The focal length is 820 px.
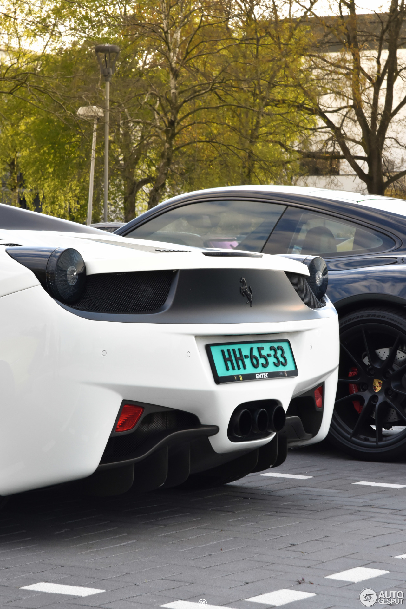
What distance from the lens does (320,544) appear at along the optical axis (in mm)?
3182

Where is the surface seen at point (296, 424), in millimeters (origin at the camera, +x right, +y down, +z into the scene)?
(418, 538, 3664)

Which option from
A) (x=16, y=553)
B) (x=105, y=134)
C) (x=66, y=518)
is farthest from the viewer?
(x=105, y=134)

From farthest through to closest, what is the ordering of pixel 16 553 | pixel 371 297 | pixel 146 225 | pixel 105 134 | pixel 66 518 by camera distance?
pixel 105 134 > pixel 146 225 > pixel 371 297 > pixel 66 518 > pixel 16 553

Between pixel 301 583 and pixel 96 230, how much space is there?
224 centimetres

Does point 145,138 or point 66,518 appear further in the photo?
point 145,138

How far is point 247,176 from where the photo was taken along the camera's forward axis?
24344 millimetres

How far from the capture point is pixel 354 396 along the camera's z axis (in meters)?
5.00

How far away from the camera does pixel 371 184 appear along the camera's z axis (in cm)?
2372

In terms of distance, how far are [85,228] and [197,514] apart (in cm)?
154

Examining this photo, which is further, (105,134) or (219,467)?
(105,134)

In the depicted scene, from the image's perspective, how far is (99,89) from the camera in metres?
22.1

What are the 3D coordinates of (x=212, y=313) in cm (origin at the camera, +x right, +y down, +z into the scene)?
(4, 4, 325)

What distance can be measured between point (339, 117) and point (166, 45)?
5483 millimetres

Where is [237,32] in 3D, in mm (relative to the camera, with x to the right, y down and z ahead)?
(994, -7857, 23562)

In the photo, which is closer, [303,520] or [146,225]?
[303,520]

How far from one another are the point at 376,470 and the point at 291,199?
183cm

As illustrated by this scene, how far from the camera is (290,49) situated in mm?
22016

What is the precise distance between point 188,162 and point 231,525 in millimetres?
21346

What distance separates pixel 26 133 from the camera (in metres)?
26.3

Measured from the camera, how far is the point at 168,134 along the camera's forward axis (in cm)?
2338

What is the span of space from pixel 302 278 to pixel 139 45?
20.6 metres

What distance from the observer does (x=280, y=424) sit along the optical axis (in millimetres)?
3438
